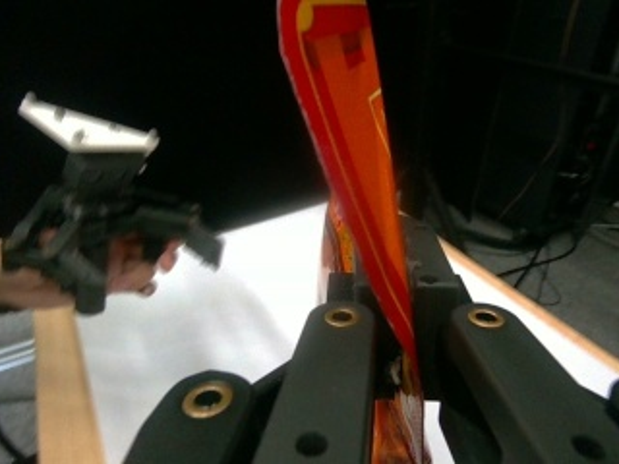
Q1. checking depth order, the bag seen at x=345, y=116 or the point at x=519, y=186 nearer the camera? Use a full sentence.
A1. Of the bag seen at x=345, y=116 and the point at x=519, y=186, the lower depth value goes to the bag seen at x=345, y=116.

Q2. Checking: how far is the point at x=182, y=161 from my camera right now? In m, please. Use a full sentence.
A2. From the lens, the point at x=182, y=161 is about 1.264 meters away.

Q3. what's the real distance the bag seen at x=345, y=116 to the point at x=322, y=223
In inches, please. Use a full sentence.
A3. Taking depth into account, the bag seen at x=345, y=116 and the point at x=322, y=223 are 26.1 inches apart.

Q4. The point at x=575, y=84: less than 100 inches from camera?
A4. Yep.

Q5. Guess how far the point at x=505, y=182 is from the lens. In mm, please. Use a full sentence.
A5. The distance between the lens and the point at x=505, y=182 is 1566 millimeters.

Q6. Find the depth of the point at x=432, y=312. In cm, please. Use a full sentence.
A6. From the lens, the point at x=432, y=312 is about 7.7 centimeters away.

